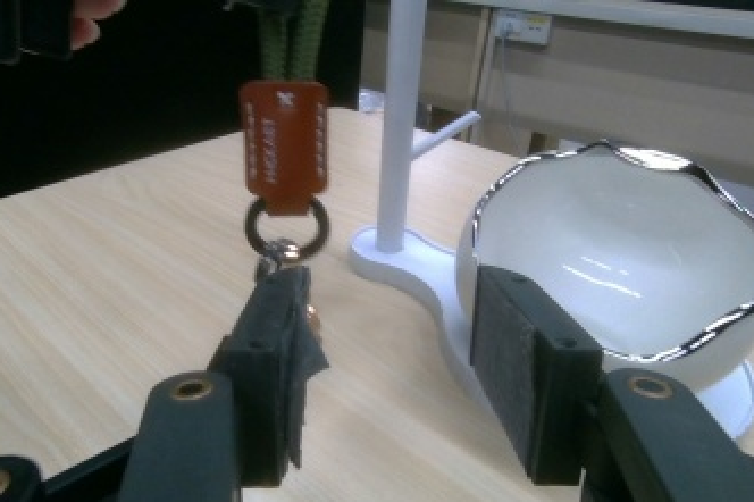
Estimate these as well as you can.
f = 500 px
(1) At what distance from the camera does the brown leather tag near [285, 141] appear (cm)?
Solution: 14 centimeters
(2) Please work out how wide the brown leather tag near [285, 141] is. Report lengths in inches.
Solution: 1 inch
